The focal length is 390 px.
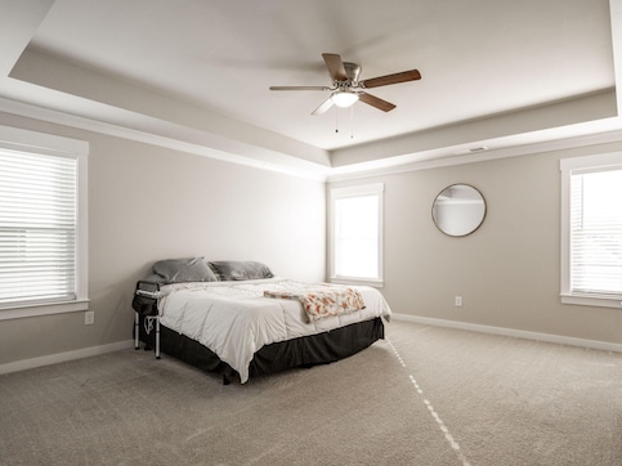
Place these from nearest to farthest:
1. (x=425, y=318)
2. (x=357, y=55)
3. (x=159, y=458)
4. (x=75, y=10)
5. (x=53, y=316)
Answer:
(x=159, y=458) < (x=75, y=10) < (x=357, y=55) < (x=53, y=316) < (x=425, y=318)

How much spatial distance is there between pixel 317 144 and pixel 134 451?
455cm

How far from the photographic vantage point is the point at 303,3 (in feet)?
8.12

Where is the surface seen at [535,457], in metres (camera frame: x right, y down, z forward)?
(1.21, 1.21, 2.08)

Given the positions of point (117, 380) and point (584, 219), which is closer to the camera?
point (117, 380)

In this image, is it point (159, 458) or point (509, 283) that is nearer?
point (159, 458)

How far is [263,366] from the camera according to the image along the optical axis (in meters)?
3.14

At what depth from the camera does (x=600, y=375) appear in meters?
3.42

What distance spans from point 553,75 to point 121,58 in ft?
11.9

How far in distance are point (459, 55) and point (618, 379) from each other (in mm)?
3009

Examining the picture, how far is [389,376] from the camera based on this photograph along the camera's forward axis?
3.36 metres

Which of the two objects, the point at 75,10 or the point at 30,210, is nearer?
the point at 75,10

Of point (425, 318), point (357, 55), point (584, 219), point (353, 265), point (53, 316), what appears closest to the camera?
point (357, 55)

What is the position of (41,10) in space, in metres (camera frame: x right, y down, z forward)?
(-1.48, -1.21, 2.19)

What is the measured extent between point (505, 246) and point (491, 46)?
2720 millimetres

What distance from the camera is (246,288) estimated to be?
14.0 ft

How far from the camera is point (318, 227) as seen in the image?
22.2 ft

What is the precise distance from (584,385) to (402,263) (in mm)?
2959

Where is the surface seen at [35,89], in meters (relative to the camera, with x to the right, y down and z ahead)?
(-2.21, -1.14, 3.17)

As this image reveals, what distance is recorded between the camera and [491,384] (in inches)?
126

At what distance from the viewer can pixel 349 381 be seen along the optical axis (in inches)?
127

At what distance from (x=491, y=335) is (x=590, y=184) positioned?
2067mm

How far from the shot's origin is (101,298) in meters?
4.05
